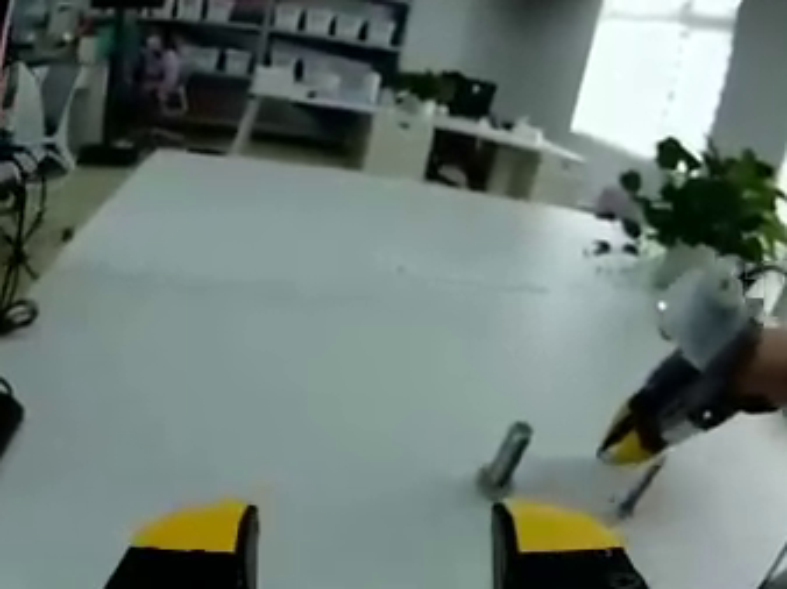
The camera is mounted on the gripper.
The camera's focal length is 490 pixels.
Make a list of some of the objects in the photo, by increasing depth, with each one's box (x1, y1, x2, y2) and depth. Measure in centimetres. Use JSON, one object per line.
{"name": "silver metal cylinder", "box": [477, 421, 533, 496], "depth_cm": 37.2}
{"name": "green potted plant", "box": [391, 70, 463, 105], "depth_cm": 386.5}
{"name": "white desk", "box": [231, 79, 584, 207], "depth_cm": 394.0}
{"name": "computer monitor", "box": [447, 74, 498, 119], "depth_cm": 414.6}

